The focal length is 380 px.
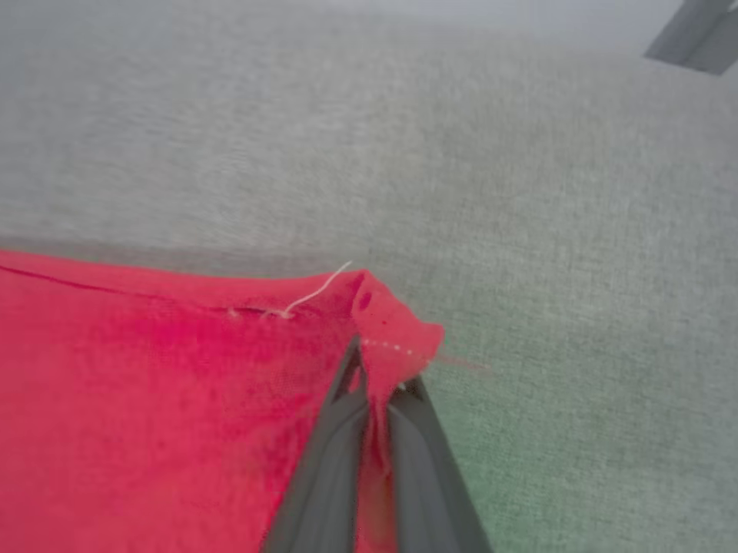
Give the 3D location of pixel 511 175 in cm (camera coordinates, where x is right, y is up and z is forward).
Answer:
(6.9, 4.9, 18.4)

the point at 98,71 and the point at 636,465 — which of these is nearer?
the point at 636,465

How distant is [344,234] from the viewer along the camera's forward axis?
17.3cm

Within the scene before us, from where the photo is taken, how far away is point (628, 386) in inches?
6.09

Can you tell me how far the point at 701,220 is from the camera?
176 mm

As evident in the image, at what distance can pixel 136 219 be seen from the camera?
0.174 meters

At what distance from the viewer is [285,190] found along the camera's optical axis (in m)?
0.179

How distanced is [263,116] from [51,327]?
5.25 inches

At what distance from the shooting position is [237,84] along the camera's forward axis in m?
0.198

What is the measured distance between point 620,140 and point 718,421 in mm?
136

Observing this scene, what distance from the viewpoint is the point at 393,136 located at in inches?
7.43

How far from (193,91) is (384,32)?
0.109 meters

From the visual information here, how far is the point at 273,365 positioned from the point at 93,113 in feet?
0.558

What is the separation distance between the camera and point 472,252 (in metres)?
0.172

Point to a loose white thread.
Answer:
(315, 293)

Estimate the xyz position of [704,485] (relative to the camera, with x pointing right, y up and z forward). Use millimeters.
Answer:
(130, -81, 140)

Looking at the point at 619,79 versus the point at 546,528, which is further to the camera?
the point at 619,79

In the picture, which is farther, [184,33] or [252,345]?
[184,33]
